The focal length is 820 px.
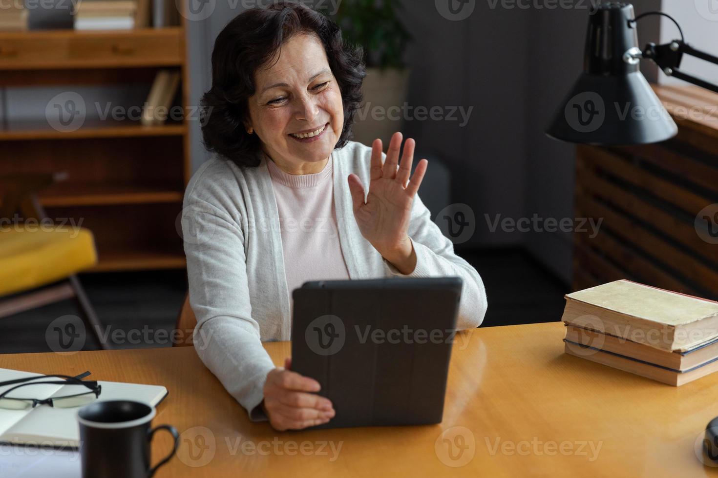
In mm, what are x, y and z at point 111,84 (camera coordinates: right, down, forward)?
(-1216, -762, 4008)

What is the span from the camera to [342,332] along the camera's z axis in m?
1.08

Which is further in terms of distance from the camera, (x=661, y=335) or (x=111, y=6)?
(x=111, y=6)

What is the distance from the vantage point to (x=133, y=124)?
12.6ft

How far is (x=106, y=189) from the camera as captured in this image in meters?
3.88

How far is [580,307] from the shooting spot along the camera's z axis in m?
1.36

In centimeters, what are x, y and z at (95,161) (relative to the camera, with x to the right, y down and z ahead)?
(-131, -39, 405)

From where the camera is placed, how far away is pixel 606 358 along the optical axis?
1.34m

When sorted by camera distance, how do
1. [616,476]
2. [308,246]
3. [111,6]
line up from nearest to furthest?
1. [616,476]
2. [308,246]
3. [111,6]

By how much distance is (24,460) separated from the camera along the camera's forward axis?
41.6 inches

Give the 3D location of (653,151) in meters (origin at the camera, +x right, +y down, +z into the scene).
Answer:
(0.99, -0.30, 2.75)

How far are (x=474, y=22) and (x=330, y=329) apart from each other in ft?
11.0

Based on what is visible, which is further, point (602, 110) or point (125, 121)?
point (125, 121)

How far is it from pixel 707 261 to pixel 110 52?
259 cm

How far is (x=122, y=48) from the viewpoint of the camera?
360 cm

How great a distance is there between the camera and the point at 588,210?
3250mm

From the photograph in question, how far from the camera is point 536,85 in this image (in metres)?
4.13

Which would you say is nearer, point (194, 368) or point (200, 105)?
point (194, 368)

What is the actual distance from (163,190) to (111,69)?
2.23 ft

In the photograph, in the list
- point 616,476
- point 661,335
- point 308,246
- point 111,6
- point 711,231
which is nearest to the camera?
point 616,476

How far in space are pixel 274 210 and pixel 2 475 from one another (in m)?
0.75

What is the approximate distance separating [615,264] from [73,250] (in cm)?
199

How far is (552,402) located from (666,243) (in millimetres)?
1660
